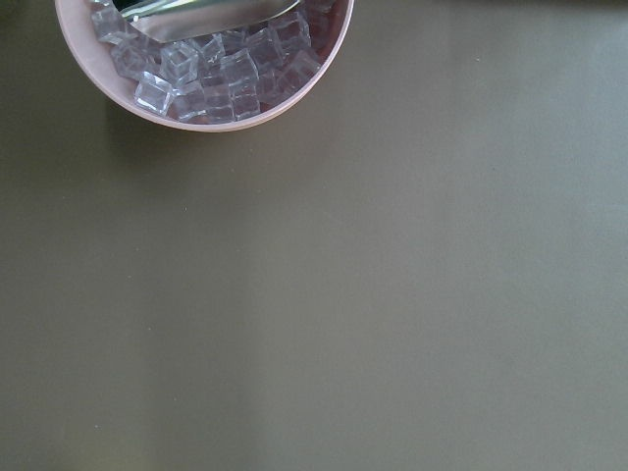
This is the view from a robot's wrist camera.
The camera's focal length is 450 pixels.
Camera distance of the spot at pixel [460, 303]? It's roughly 399 mm from the lens.
Please report the distance between the lens and the spot at pixel [104, 267]. Approximately 395 mm.
The spot at pixel [515, 19] — depth? That's 401 mm.
which is deeper the spot at pixel [149, 83] or the spot at pixel [570, 409] The spot at pixel [570, 409] is the more distant one.
In this picture, how far from the camera is the spot at pixel [373, 409]? It's 398 mm away.
Estimate depth: the spot at pixel [77, 142]. About 395 mm.
Work out how far the spot at pixel [104, 267] is from the spot at pixel [570, 409]. approx 428 mm
